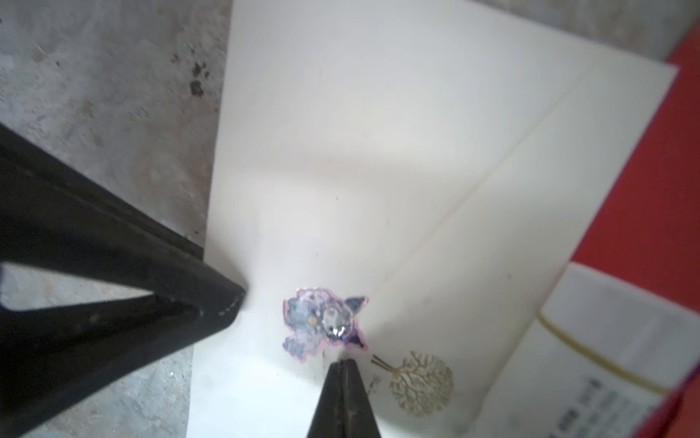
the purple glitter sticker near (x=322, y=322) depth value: 4 inches
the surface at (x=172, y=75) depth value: 4 inches
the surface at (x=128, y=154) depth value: 4 inches
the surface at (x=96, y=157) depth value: 4 inches
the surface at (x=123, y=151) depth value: 4 inches
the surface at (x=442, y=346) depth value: 3 inches
